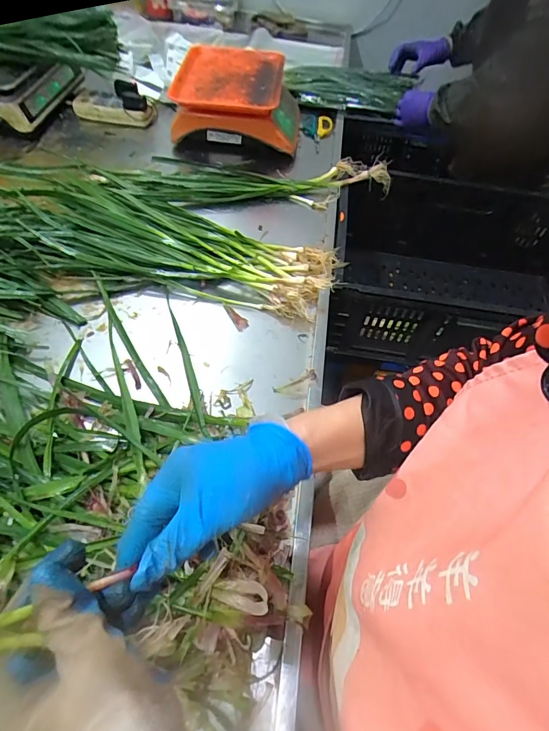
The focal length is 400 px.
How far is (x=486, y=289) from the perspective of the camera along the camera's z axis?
1055mm

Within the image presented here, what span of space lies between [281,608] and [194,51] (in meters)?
1.091

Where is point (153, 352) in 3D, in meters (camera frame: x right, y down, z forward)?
(-0.187, -0.020, 0.620)

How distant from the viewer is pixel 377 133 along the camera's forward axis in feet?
4.225

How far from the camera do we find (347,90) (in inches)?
38.67

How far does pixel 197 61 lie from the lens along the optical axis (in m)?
0.891

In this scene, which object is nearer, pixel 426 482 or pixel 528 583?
pixel 528 583

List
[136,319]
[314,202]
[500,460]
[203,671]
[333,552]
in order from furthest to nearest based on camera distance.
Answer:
[314,202]
[136,319]
[333,552]
[203,671]
[500,460]

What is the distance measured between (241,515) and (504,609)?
15.9 centimetres

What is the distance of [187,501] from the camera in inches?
10.28

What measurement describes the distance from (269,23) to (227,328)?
1068 millimetres

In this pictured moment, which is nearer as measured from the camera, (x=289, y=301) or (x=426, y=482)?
(x=426, y=482)

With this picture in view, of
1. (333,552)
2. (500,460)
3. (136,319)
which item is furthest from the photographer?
(136,319)

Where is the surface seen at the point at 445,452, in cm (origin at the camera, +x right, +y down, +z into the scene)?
(11.4, 5.8, 26.7)

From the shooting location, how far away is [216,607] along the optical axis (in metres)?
0.379

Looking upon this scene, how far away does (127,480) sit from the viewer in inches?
18.12

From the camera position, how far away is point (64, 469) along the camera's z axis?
0.483 meters

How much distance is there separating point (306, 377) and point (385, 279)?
58.7cm

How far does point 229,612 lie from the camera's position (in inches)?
14.95

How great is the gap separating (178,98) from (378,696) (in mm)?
992

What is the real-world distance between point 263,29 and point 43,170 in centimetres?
80.9

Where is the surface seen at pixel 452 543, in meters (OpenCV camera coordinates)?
(0.091, 0.091, 0.205)

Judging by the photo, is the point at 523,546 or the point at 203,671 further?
the point at 203,671
